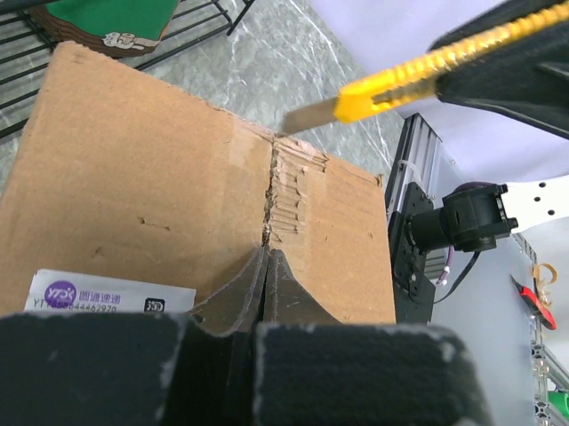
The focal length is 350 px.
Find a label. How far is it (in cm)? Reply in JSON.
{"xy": [56, 290], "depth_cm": 10.0}
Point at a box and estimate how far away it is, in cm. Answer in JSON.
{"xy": [139, 182], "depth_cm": 12.3}
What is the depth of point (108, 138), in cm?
12.1
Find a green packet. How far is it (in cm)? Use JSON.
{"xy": [117, 28], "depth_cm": 28.2}
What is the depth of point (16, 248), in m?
0.097
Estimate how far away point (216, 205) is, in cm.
14.0
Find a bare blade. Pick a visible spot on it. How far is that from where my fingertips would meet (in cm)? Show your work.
Where the fingertips would meet: at (269, 256), depth ≈ 14.9 cm
Bare blade: at (313, 115), depth ≈ 16.5 cm
Forward = object depth − fingertip depth = 16.5 − 14.9 = 1.6 cm
Right of the fingertips ≈ 2.0 cm
Down from the fingertips ≈ -6.5 cm
Total distance = √(forward² + right² + down²) = √(1.6² + 2.0² + (-6.5)²) = 7.0 cm
